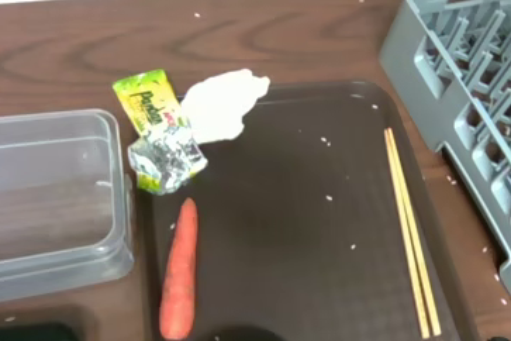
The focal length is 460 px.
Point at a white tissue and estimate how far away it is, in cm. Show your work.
Location: (221, 99)
Edges: (190, 122), (268, 86)
Size in pixels = sqrt((268 - 190)**2 + (122 - 86)**2) = 86 px
Real size ~ 9.6 cm
Depth = focal length * real size / size in pixels = 460 * 9.6 / 86 = 51.3 cm
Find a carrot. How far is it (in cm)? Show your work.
Location: (176, 300)
Edges: (175, 340), (183, 204)
Size in pixels = sqrt((183 - 175)**2 + (340 - 204)**2) = 136 px
Real size ~ 12.9 cm
Depth = focal length * real size / size in pixels = 460 * 12.9 / 136 = 43.6 cm
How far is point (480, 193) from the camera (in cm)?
48.2
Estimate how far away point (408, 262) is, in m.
0.473
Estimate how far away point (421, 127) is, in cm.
54.7
